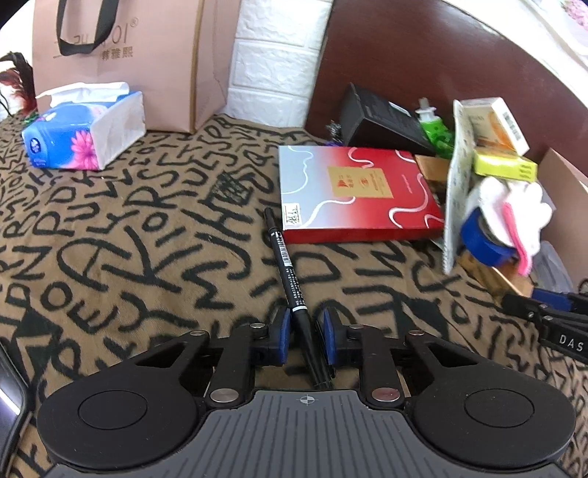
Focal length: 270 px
how far away is the spot at (524,243) from the camera in this shot
I need it in meters.
Answer:
The depth is 0.183m.
How far does the camera sit from the spot at (129,288) in meters?
Answer:
I'd say 0.150m.
Tell me by how much the spot at (153,307) is farther from the camera than the spot at (330,327). I need it in meters.
Answer:
Something like 0.032m.
I want to know how far the spot at (217,402) is from the camera. I need it in meters.
Answer:
Roughly 0.057m.
